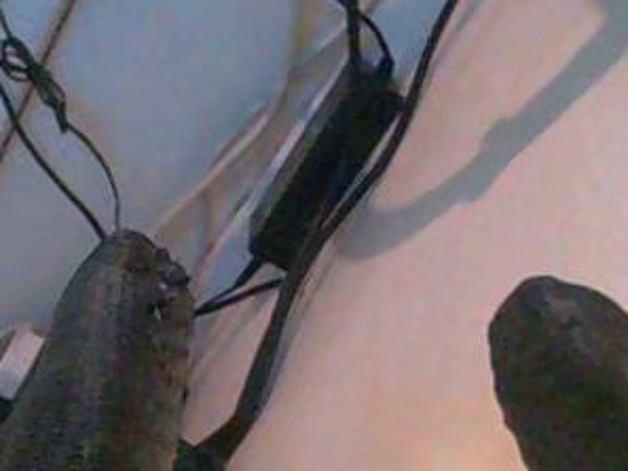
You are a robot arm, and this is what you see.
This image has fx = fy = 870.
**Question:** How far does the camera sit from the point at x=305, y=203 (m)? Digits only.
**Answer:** 0.507

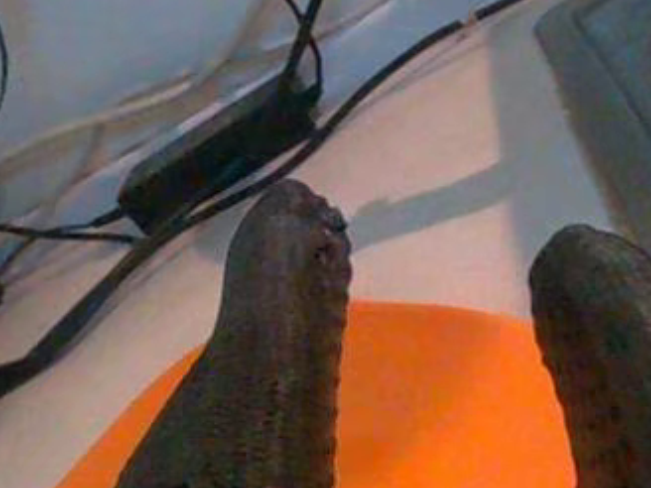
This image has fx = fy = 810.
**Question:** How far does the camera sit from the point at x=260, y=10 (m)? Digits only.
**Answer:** 0.484

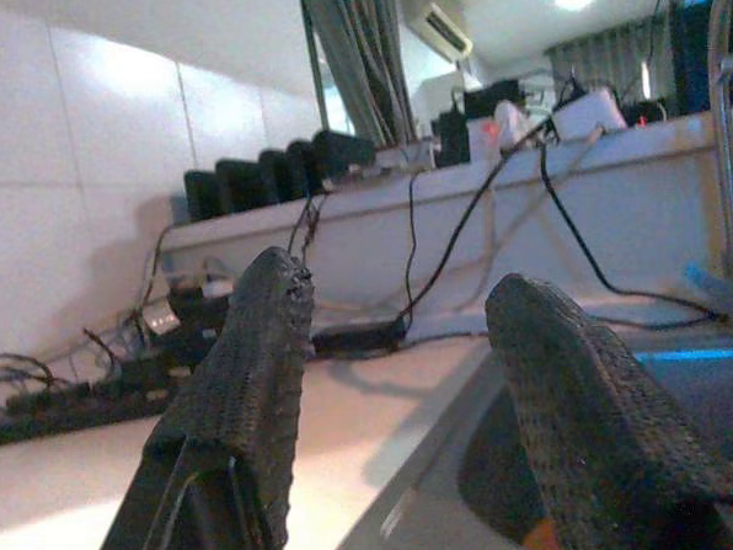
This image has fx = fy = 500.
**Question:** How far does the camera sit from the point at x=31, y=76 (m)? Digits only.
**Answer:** 0.784

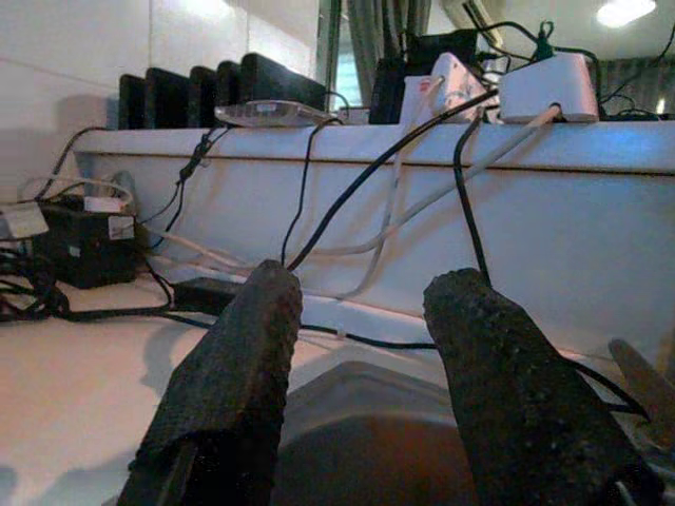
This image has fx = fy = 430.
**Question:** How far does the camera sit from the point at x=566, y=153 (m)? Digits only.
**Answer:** 0.347

